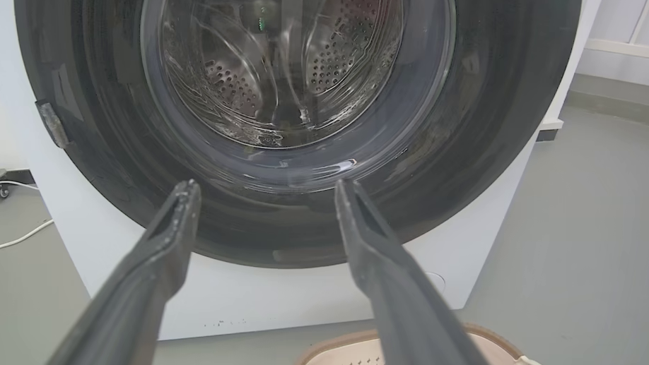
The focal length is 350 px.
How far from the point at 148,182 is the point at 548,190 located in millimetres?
1037

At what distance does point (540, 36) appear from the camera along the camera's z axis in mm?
326

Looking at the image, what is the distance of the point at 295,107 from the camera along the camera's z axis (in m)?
0.433

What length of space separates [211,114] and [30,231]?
799 millimetres

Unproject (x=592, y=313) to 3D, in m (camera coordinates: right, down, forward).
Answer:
(0.493, 0.242, 0.698)

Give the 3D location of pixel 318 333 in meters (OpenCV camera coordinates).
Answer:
(-0.012, 0.269, 0.631)

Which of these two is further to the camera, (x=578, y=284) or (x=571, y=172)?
(x=571, y=172)

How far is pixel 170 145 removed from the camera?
362mm

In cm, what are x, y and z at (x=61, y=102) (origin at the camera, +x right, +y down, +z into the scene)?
(-24.3, -7.4, 28.6)

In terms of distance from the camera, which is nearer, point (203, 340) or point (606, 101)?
point (203, 340)

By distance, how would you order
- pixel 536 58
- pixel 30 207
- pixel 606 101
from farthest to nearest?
pixel 606 101, pixel 30 207, pixel 536 58

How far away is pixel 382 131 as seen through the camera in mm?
420

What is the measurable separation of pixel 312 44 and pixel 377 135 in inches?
5.17

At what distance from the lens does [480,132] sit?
1.246 feet

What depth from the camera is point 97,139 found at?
0.314m

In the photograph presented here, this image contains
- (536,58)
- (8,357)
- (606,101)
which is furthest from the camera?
(606,101)

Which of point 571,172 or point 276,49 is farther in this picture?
point 571,172

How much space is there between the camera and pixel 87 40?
0.889 ft

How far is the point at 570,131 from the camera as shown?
4.317ft

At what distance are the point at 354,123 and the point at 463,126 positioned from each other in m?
0.123

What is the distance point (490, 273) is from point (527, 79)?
1.749ft

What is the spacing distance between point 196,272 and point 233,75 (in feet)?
0.926

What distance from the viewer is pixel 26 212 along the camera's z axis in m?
0.878
